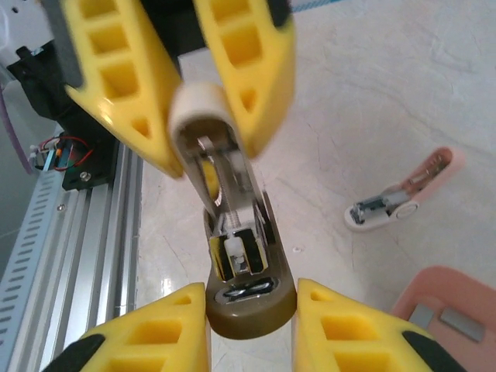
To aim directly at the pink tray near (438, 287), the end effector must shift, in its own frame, down.
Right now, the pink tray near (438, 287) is 20.9 cm from the gripper tips.
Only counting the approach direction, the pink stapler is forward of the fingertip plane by 18.0 cm.
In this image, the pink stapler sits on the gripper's right.
